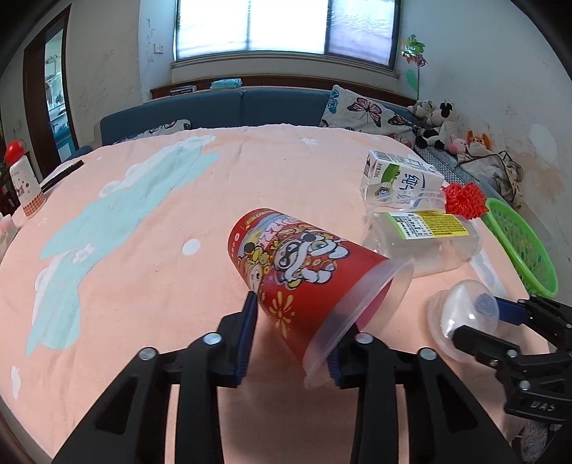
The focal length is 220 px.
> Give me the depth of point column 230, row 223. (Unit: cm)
23
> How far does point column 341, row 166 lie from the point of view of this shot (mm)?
354
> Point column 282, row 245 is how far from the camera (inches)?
5
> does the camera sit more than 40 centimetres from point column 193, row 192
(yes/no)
no
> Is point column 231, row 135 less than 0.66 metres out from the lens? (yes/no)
yes
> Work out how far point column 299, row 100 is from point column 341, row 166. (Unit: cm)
97
